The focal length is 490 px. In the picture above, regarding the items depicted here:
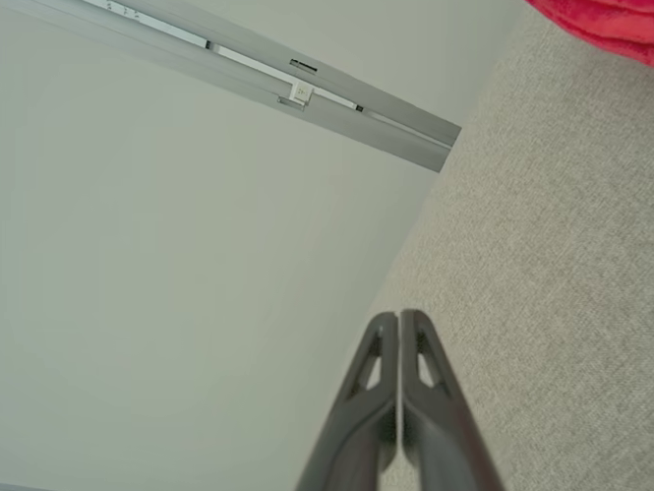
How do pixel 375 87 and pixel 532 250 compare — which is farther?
pixel 375 87

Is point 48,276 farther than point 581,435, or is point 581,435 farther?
point 48,276

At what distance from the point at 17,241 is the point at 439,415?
2.788 ft

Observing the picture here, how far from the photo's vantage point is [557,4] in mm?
203

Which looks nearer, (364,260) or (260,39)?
(260,39)

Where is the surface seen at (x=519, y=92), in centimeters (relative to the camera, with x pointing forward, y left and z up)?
(30.5, -12.2, 9.7)

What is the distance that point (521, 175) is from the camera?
26.6 cm

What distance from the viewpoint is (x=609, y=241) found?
18.6 cm

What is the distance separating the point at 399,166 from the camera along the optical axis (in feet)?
2.360

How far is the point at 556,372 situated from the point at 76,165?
2.306ft

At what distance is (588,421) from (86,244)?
2.521 feet

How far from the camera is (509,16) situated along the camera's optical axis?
620mm

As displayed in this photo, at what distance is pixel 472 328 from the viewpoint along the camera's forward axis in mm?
263

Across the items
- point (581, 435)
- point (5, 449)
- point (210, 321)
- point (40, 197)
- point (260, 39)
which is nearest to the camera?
point (581, 435)

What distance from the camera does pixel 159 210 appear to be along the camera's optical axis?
0.751 meters

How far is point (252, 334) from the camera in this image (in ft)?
2.862

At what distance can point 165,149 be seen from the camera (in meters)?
0.708

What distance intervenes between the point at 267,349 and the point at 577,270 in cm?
74.6

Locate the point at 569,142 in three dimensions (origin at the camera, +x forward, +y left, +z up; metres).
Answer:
(0.232, -0.120, 0.051)

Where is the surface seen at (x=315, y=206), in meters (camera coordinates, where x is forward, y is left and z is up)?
(0.751, 0.016, 0.059)

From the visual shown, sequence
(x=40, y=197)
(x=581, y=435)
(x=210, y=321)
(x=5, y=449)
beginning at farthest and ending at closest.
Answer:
(x=5, y=449), (x=210, y=321), (x=40, y=197), (x=581, y=435)

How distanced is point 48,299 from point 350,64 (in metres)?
0.605

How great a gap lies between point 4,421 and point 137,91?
727mm
